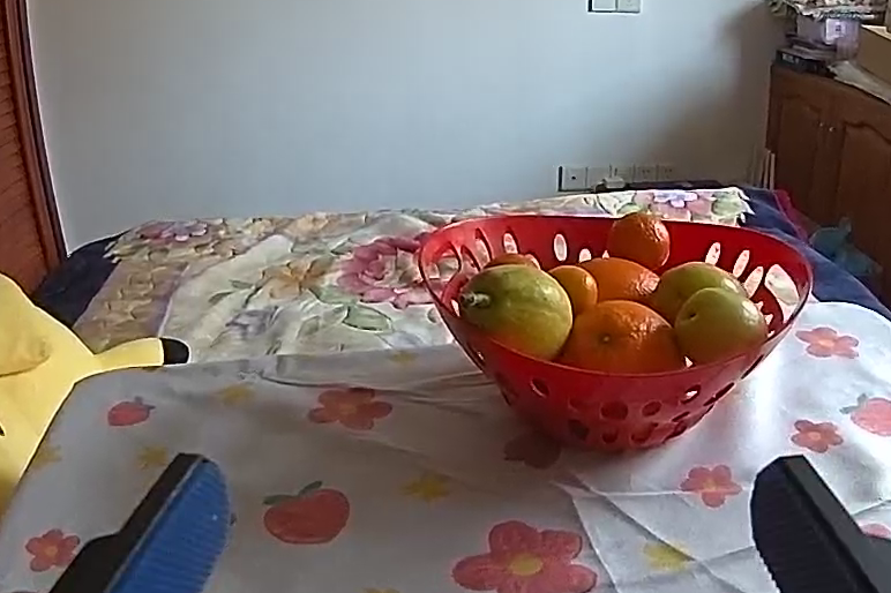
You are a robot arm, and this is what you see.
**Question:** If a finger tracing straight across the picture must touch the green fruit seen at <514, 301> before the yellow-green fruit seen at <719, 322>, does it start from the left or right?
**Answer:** Left.

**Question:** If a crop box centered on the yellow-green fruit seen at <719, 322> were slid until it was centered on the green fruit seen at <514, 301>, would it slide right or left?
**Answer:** Left.

